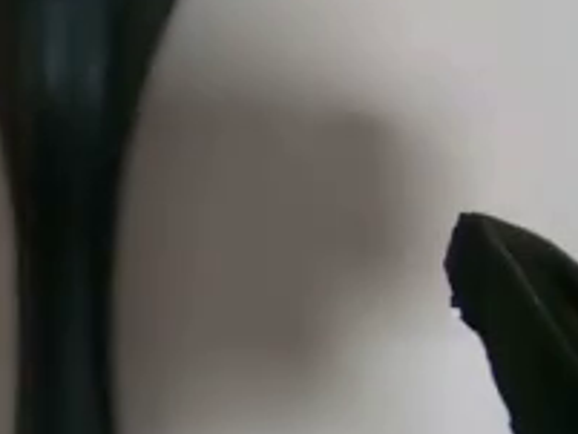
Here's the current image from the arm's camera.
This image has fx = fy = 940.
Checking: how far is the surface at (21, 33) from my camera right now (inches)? 6.0
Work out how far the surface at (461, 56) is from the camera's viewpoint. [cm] 18.0
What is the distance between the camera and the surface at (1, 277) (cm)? 16.4
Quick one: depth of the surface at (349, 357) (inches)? 6.9
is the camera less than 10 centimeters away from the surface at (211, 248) no
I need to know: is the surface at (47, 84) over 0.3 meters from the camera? no
